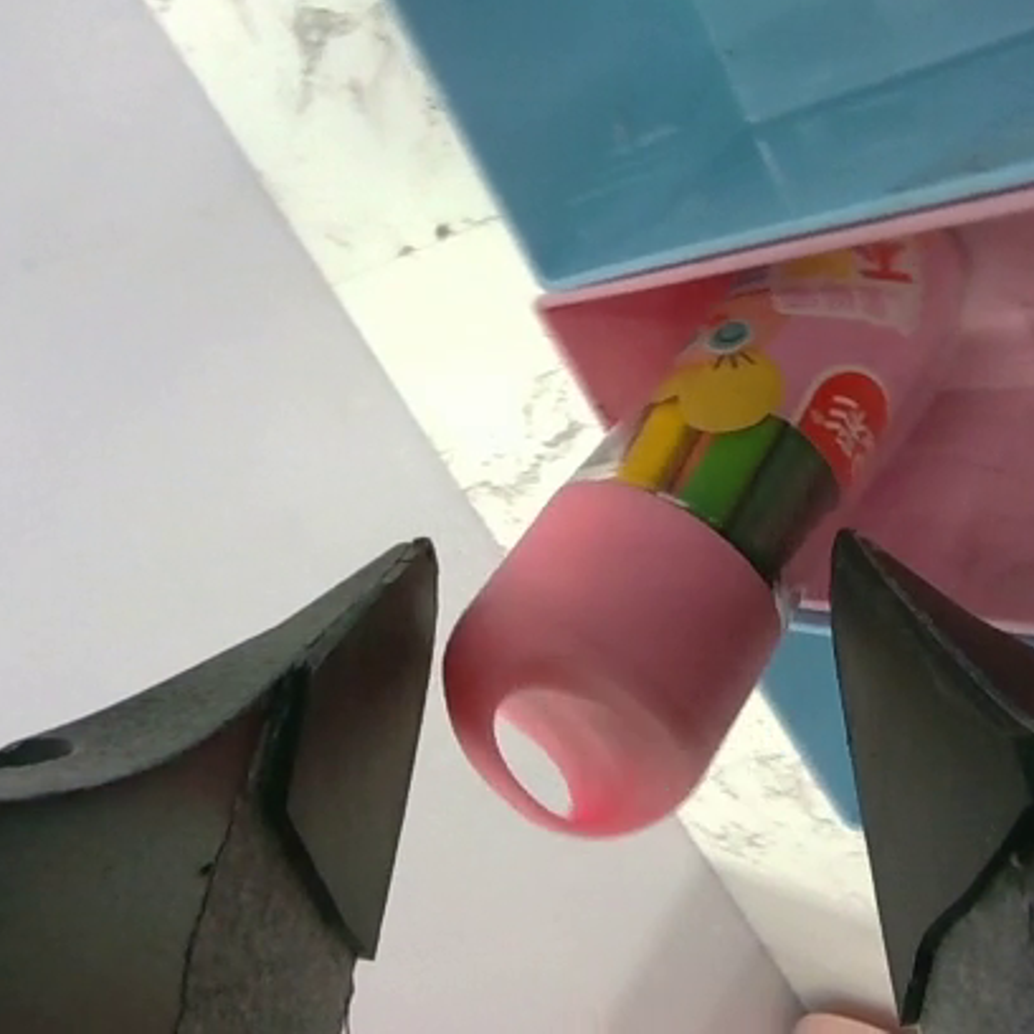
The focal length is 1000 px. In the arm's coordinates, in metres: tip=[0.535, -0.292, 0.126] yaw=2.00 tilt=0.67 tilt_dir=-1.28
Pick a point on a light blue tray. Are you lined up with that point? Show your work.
Light blue tray: pixel (715, 34)
Going straight down, the gripper lands at: (632, 553)
Gap right in the picture ≈ -0.056 m (measured parallel to the ground, though from here the point appears right of the landing spot)
Gap up in the picture ≈ 0.029 m
Picture right, in the arm's axes = (cos(yaw), sin(yaw)) = (cos(2.00), sin(2.00)) = (-0.416, 0.909)
Picture up, in the arm's axes = (-sin(yaw), cos(yaw)) = (-0.909, -0.416)
Move = gap right × picture right + gap up × picture up = -0.056 × (-0.416, 0.909) + 0.029 × (-0.909, -0.416) = (-0.003, -0.063) m
Goal = tip + move = (0.535, -0.292) + (-0.003, -0.063) = (0.532, -0.355) m
Distance to move = √((-0.003)² + (-0.063)²) = 0.063 m
Lined up (within 0.02 m)? 0.063 ≥ 0.02, so no
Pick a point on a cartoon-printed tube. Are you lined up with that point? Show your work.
Cartoon-printed tube: pixel (619, 639)
Going straight down, the gripper lands at: (632, 553)
Gap right in the picture ≈ 0.013 m
Gap up in the picture ≈ 0.012 m (measured parallel to the ground, though from here the point appears below the landing spot)
Picture right, in the arm's axes = (cos(yaw), sin(yaw)) = (cos(2.00), sin(2.00)) = (-0.416, 0.909)
Picture up, in the arm's axes = (-sin(yaw), cos(yaw)) = (-0.909, -0.416)
Move = gap right × picture right + gap up × picture up = 0.013 × (-0.416, 0.909) + 0.012 × (-0.909, -0.416) = (-0.016, 0.007) m
Goal = tip + move = (0.535, -0.292) + (-0.016, 0.007) = (0.519, -0.285) m
Distance to move = √((-0.016)² + 0.007²) = 0.017 m
Lined up (within 0.02 m)? 0.017 < 0.02, so yes
